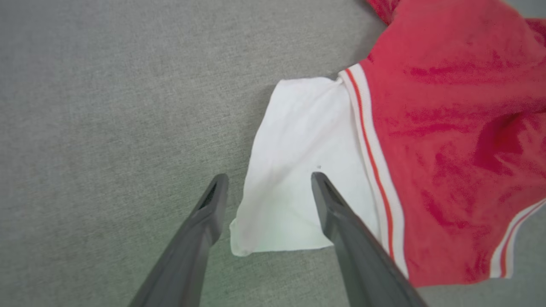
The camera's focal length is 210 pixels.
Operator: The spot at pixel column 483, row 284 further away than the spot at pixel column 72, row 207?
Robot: Yes
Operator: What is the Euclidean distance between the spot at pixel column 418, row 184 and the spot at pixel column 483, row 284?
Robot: 10.6 cm
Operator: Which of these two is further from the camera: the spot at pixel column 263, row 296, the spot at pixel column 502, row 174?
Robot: The spot at pixel column 502, row 174
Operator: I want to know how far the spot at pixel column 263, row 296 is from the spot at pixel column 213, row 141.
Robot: 10.9 cm
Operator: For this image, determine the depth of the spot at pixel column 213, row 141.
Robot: 15.6 cm
